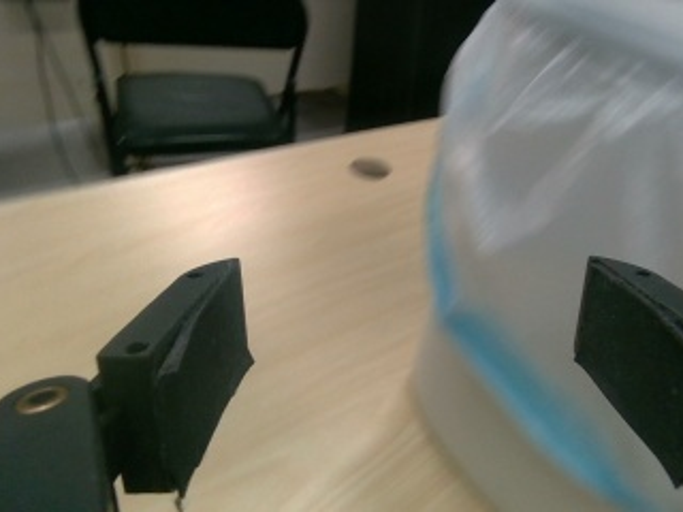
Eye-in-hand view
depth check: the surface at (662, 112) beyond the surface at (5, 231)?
No
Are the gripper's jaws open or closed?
The gripper's jaws are open.
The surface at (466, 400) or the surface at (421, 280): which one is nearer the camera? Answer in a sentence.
For the surface at (466, 400) versus the surface at (421, 280), closer to the camera is the surface at (466, 400).
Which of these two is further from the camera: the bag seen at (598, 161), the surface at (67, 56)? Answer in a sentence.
From the camera's viewpoint, the farther of the bag seen at (598, 161) and the surface at (67, 56) is the surface at (67, 56).
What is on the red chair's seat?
The chair is black, and its seat looks empty.
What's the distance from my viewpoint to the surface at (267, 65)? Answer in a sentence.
The surface at (267, 65) has a depth from the camera of 1.643 m.
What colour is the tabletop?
The tabletop is a light wood colour.
